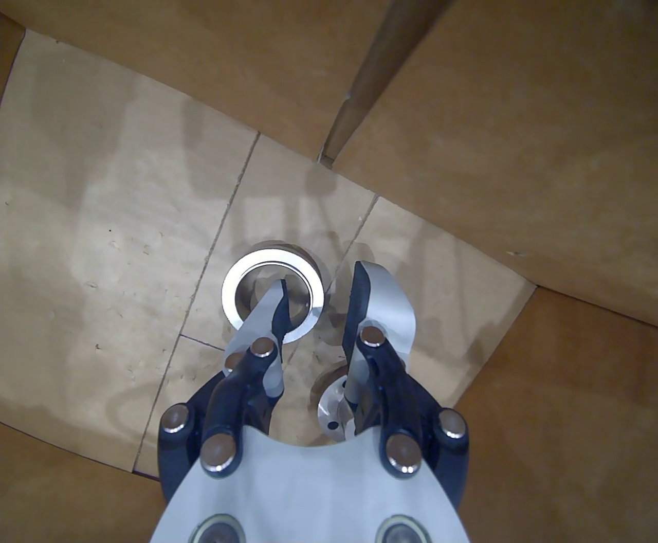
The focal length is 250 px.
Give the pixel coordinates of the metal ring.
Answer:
(232, 288)

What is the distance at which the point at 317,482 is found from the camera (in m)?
0.056

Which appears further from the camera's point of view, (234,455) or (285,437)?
(285,437)

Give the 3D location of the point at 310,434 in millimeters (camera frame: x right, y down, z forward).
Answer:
(-9, 107, 166)

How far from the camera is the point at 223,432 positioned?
0.204 feet

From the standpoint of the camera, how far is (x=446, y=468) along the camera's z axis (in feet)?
0.207

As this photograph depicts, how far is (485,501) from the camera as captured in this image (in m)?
0.118

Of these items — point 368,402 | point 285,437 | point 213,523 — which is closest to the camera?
point 213,523

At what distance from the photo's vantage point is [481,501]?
0.393 feet

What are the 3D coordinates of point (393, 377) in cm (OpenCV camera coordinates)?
(2.1, 3.1, 7.5)

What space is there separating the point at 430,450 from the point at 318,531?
0.034 meters

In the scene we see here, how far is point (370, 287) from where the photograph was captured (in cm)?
10.0

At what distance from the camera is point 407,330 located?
0.303ft

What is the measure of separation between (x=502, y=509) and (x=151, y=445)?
20.6cm

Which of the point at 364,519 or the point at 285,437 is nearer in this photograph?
the point at 364,519

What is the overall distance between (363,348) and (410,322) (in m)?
0.023

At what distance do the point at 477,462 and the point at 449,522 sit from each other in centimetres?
10.8

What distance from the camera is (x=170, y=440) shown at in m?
0.065
